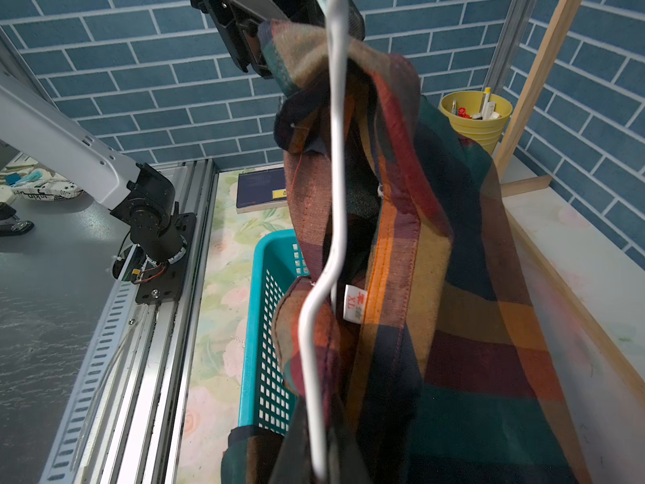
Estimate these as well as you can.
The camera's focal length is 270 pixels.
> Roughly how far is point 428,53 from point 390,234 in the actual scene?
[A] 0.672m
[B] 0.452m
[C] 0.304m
A
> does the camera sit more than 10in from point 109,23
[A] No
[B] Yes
B
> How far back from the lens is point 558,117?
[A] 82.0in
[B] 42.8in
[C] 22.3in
C
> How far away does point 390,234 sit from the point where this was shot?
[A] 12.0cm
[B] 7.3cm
A
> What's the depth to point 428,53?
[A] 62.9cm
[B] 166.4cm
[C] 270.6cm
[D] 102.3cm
A
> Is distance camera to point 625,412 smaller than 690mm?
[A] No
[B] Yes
B
